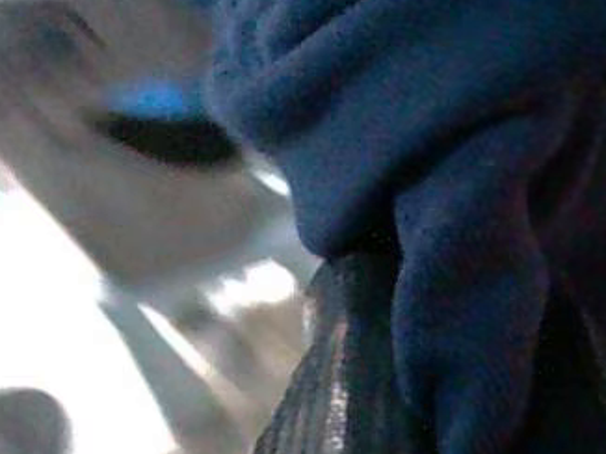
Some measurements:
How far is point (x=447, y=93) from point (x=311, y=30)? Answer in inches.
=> 0.8 in
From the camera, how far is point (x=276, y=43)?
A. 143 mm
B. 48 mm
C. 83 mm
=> C
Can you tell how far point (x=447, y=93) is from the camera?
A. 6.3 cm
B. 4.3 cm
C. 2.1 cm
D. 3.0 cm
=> A
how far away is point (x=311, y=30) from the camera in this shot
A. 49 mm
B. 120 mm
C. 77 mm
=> C
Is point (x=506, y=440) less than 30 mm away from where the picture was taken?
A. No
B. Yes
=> A
